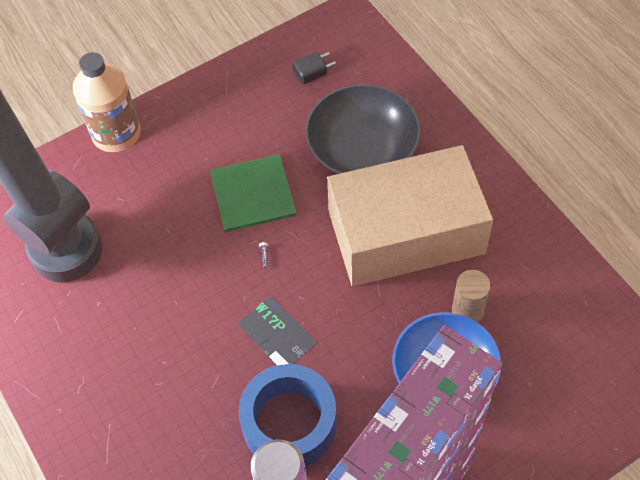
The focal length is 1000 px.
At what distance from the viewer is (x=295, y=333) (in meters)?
1.202

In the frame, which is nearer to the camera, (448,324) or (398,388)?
(398,388)

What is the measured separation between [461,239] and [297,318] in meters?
0.219

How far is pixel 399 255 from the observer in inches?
46.95

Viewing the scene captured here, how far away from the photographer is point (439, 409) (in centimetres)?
83.5

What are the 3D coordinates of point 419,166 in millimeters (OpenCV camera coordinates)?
(121, -89, 1217)

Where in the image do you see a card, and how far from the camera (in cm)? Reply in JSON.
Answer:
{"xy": [276, 332], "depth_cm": 120.3}

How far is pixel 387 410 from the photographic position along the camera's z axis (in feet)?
2.742

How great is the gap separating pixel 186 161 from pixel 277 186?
132mm

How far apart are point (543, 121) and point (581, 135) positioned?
0.083m

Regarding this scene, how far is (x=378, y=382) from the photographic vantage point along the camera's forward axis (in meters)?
1.168

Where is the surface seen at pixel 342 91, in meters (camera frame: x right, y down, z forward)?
(0.030, -0.198, 1.335)

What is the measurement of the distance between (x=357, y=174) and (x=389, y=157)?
119 mm

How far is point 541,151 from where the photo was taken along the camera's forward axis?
2059 millimetres

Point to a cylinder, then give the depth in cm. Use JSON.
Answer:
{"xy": [471, 294], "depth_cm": 114.5}

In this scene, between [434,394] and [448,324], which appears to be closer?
[434,394]

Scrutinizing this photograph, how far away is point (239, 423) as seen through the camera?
45.22 inches

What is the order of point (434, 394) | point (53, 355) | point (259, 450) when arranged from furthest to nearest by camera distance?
1. point (53, 355)
2. point (259, 450)
3. point (434, 394)

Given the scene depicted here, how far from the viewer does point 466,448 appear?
983mm
